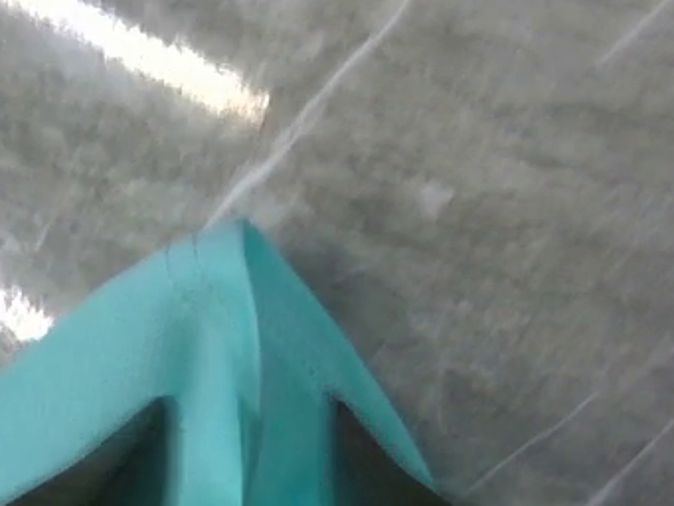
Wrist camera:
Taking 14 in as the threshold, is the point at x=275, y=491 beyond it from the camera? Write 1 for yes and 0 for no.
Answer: 0
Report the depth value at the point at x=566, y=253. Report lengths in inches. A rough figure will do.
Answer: ~7 in
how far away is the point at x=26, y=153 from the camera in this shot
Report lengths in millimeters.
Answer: ~198 mm
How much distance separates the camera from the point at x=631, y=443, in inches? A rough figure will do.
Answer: ~7 in
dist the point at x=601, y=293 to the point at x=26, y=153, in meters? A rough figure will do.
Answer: ~0.15 m
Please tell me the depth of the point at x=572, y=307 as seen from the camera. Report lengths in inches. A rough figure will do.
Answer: ~7 in
